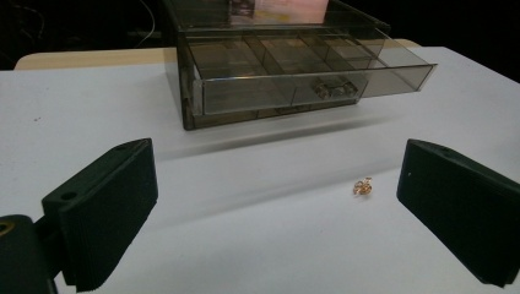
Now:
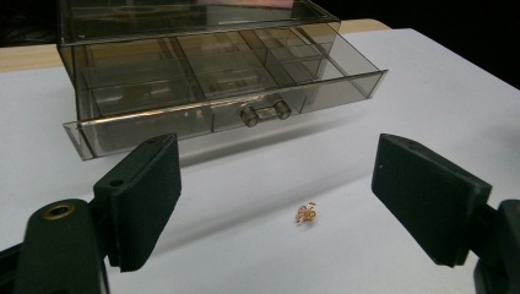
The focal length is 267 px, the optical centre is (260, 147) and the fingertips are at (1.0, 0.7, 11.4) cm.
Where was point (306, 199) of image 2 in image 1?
[361, 177]
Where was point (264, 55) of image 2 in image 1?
[325, 52]
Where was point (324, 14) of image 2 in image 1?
[375, 21]
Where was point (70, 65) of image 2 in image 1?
[182, 46]
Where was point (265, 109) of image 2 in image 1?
[336, 88]
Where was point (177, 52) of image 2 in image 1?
[255, 45]
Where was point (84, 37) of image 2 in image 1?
[192, 26]
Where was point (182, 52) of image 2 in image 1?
[261, 44]
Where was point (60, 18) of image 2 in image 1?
[172, 15]
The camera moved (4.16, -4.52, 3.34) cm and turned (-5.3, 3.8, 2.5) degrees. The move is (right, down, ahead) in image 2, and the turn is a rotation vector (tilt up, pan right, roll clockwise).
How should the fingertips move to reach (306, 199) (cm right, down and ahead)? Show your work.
In image 1: (361, 177)
Lens distortion: small
With the camera's turn undone = (361, 177) rotated by (5.3, -3.8, -2.5) degrees = (341, 148)
Shift in y = 148 - 199 = -51 px
Pixels from centre = 148 - 147 = 1 px
Depth = (focal length × move down - pixels from centre × move ahead) / shift = (267 × (-4.52) - 1 × 3.34) / (-51) = (-1206.84 - 3.34) / (-51) = -1210.18 / (-51) = 23.7 cm
Right of the camera = (x - centre x) × depth / focal length = (306 - 260) × 23.7 / 267 = 4.1 cm
Down from the camera = (y - centre y) × depth / focal length = (199 - 147) × 23.7 / 267 = 4.6 cm
From the fingertips = (right, down, depth) - fingertips = (4.1, 4.6, 23.7) - (1.0, 0.7, 11.4) = (3.1, 3.9, 12.3) cm
Between the fingers? no
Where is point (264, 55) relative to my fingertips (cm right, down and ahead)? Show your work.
In image 1: (325, 52)
Lens distortion: small
With the camera's turn undone = (325, 52) rotated by (5.3, -3.8, -2.5) degrees = (304, 22)
Shift in x = 304 - 264 = 40 px
Pixels from centre = 304 - 260 = 44 px
Depth = (focal length × move right - pixels from centre × move ahead) / shift = (267 × 4.16 - 44 × 3.34) / 40 = (1110.72 - 146.96) / 40 = 963.76 / 40 = 24.1 cm
Right of the camera = (x - centre x) × depth / focal length = (264 - 260) × 24.1 / 267 = 0.4 cm
Down from the camera = (y - centre y) × depth / focal length = (55 - 147) × 24.1 / 267 = -8.3 cm
From the fingertips = (right, down, depth) - fingertips = (0.4, -8.3, 24.1) - (1.0, 0.7, 11.4) = (-0.6, -9.0, 12.7) cm
Between the fingers? no
